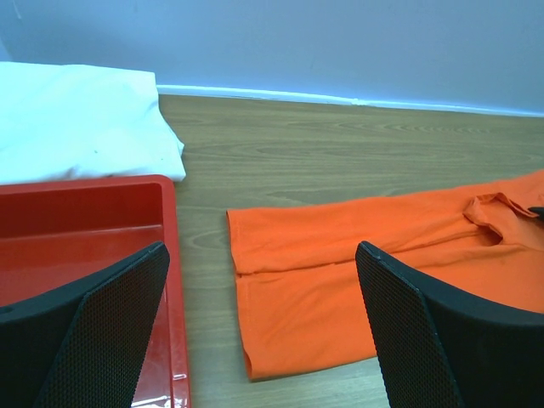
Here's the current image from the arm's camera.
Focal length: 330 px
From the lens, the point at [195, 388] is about 321 mm away.
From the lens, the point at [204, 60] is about 591 mm away.
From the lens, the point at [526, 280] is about 451 mm away.
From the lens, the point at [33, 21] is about 515 mm away.
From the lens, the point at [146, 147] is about 429 mm away.
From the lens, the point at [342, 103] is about 664 mm away.
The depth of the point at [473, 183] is 570 mm.
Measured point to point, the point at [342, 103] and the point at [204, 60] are 277 mm apart.
